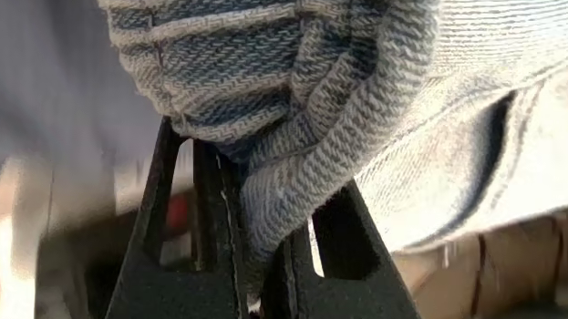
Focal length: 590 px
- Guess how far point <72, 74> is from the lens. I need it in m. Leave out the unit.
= 0.169
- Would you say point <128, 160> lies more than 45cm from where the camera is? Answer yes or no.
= No
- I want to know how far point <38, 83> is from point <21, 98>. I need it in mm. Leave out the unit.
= 7
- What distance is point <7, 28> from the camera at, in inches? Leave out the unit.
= 5.9
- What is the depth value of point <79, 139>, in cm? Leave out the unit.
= 18.7
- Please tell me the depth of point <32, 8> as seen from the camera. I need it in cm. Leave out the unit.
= 15.1
